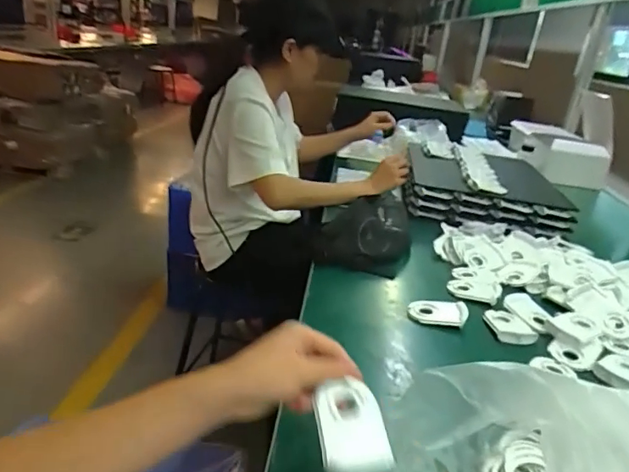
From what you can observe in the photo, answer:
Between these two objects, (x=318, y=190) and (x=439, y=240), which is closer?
(x=439, y=240)

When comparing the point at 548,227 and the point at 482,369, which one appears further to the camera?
the point at 548,227

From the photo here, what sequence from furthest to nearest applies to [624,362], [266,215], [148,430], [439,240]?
[266,215] → [439,240] → [624,362] → [148,430]

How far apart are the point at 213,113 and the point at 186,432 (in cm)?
101.3

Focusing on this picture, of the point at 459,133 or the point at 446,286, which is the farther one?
the point at 459,133

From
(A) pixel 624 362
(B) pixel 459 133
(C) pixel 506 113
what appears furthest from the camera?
(C) pixel 506 113

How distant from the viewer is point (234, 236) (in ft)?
4.409

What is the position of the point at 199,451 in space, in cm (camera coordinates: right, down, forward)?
(-27.9, 52.4, 121.5)

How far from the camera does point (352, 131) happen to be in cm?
162.4

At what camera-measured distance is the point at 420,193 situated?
117.5 centimetres

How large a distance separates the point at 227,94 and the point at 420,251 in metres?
0.610

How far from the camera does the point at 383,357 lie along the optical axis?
64.0 centimetres

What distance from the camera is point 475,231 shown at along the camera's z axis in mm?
1043

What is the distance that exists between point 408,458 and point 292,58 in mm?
1090

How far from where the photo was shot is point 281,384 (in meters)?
0.433

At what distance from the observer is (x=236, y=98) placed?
3.935 feet

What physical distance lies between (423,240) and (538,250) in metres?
0.228

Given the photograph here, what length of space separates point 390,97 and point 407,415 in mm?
1878

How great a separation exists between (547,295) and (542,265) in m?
0.082

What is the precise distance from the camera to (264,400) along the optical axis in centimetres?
43.0

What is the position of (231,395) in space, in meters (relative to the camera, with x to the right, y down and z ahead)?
(-0.069, 0.133, 0.417)

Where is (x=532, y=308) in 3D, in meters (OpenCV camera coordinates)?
(0.351, 0.117, 0.793)
